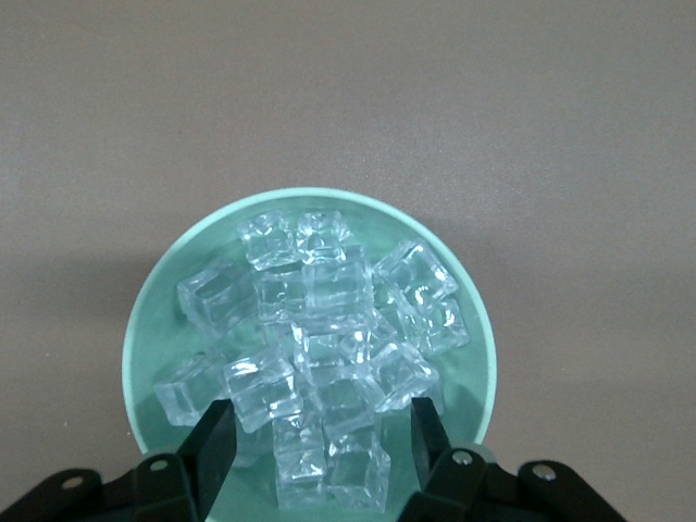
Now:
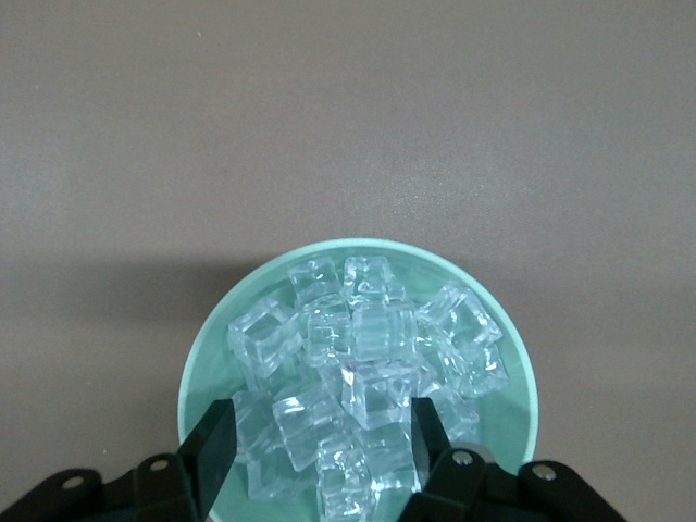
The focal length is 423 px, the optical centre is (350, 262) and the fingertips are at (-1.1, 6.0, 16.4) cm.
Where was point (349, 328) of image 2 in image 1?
[301, 285]
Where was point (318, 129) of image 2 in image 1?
[274, 87]
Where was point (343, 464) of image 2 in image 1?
[298, 426]
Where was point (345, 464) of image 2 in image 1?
[301, 426]
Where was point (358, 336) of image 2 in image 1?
[311, 293]
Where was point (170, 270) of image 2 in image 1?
[126, 237]
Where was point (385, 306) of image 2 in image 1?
[339, 261]
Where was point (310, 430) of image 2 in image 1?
[261, 391]
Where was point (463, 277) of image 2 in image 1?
[422, 232]
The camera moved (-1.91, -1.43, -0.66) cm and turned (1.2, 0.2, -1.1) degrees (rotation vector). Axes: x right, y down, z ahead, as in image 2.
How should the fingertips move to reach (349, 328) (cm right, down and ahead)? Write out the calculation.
In image 1: (301, 285)
Lens distortion: small
Corrected for the turn = (301, 285) rotated by (-1.2, -0.2, 1.1) degrees = (299, 293)
Disparity in x = 299 - 349 = -50 px
Pixels from centre = 299 - 350 = -51 px
Depth = (focal length × move right - pixels from centre × move ahead) / disparity = (423 × (-1.91) - (-51) × (-0.66)) / (-50) = (-807.93 - 33.66) / (-50) = -841.59 / (-50) = 16.8 cm
Right of the camera = (x - centre x) × depth / focal length = (349 - 350) × 16.8 / 423 = 0.0 cm
Down from the camera = (y - centre y) × depth / focal length = (328 - 262) × 16.8 / 423 = 2.6 cm
From the fingertips = (right, down, depth) - fingertips = (0.0, 2.6, 16.8) - (-1.1, 6.0, 16.4) = (1.1, -3.4, 0.4) cm
Between the fingers? no
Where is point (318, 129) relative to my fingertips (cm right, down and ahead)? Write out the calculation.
In image 1: (274, 87)
Lens distortion: small
Corrected for the turn = (274, 87) rotated by (-1.2, -0.2, 1.1) degrees = (276, 96)
Disparity in x = 276 - 318 = -42 px
Pixels from centre = 276 - 350 = -74 px
Depth = (focal length × move right - pixels from centre × move ahead) / disparity = (423 × (-1.91) - (-74) × (-0.66)) / (-42) = (-807.93 - 48.84) / (-42) = -856.77 / (-42) = 20.4 cm
Right of the camera = (x - centre x) × depth / focal length = (318 - 350) × 20.4 / 423 = -1.5 cm
Down from the camera = (y - centre y) × depth / focal length = (129 - 262) × 20.4 / 423 = -6.4 cm
From the fingertips = (right, down, depth) - fingertips = (-1.5, -6.4, 20.4) - (-1.1, 6.0, 16.4) = (-0.4, -12.4, 4.0) cm
Between the fingers? no
